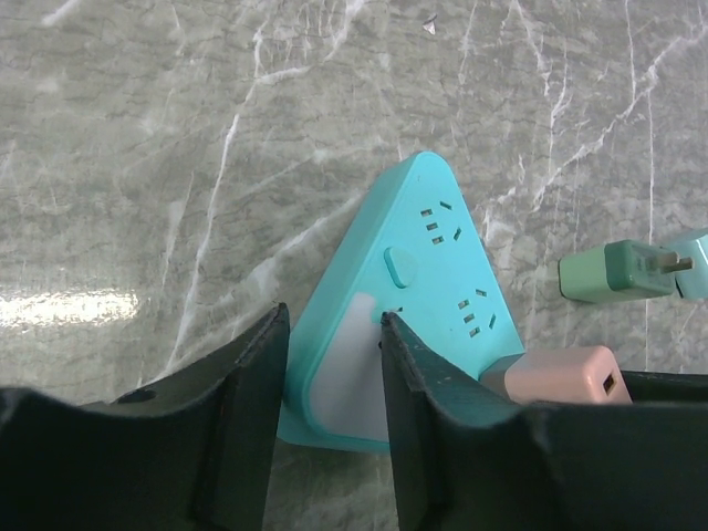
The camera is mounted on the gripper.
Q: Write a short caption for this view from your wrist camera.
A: Gripper over a turquoise power strip and pastel plugs
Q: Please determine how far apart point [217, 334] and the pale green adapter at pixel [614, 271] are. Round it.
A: About 20 centimeters.
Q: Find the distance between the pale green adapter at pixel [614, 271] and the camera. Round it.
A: About 23 centimeters.
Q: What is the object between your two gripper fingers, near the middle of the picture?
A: It is a turquoise, triangular power strip with several socket slots.
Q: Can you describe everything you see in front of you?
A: I'm looking down at a grey, marble-patterned surface with white veins. A turquoise triangular power strip lies between my black gripper fingers, with a pink USB plug beside it. Further right are a green plug with metal prongs and a pale blue-green object cut off by the edge of the picture.
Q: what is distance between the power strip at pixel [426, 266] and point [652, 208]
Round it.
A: About 25 centimeters.
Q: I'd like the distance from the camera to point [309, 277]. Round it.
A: About 19 centimeters.
